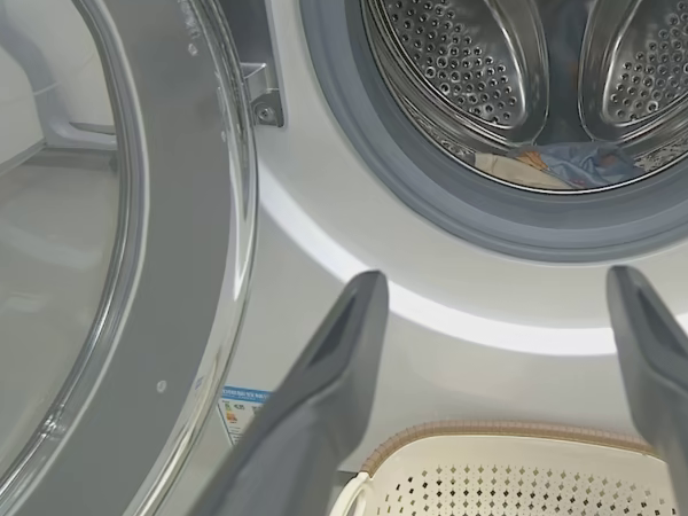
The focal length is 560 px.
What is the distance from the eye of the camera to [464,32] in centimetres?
67.7

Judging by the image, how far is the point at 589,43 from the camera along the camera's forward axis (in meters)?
0.619

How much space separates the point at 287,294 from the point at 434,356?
129mm

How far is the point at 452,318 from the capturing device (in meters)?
0.454

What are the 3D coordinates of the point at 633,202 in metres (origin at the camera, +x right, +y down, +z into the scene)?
(0.204, -0.039, 0.368)

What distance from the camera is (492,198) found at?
1.304ft

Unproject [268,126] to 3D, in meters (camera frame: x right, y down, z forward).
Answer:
(-0.050, -0.092, 0.410)

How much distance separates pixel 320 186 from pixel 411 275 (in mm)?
97

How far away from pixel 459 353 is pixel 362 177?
0.170 m

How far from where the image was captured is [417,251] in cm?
43.6

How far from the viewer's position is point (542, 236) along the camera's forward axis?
15.77 inches

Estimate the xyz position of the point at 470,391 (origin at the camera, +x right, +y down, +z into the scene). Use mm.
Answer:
(108, 115, 484)

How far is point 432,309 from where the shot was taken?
45.4 centimetres

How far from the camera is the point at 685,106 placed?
0.610 meters

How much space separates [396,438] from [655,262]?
10.50 inches

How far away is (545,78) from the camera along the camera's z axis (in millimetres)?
664
